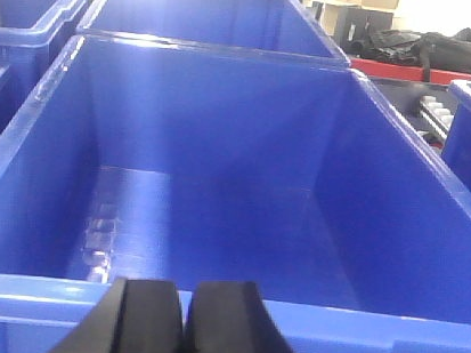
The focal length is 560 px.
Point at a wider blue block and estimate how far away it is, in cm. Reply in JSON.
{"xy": [180, 10], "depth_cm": 106.2}
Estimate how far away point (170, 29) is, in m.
1.071
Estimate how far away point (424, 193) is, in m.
0.462
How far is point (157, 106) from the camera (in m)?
0.705
